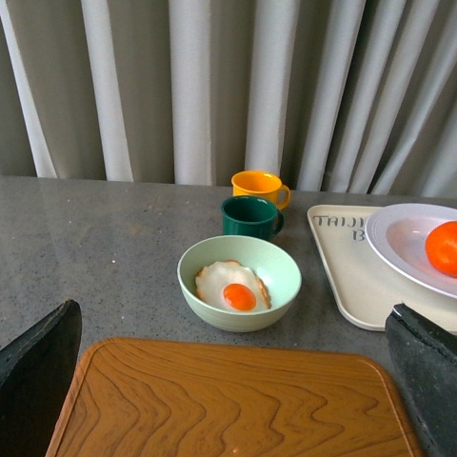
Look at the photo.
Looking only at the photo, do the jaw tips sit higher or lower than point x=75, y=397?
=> In the photo, the jaw tips appear higher than point x=75, y=397.
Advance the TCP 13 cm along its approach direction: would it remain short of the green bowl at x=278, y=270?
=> yes
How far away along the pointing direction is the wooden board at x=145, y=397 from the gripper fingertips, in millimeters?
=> Only counting the approach direction, the wooden board at x=145, y=397 is forward of the fingertip plane by 132 mm.
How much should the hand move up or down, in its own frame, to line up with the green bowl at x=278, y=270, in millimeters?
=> The gripper's vertical error to the green bowl at x=278, y=270, expressed in its own frame, is 182 mm down.
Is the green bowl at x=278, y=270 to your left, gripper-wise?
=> no
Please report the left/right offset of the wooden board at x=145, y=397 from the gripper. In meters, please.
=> To line the gripper up with the wooden board at x=145, y=397, it needs to move 0.052 m left.
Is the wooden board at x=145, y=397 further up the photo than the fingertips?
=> No.
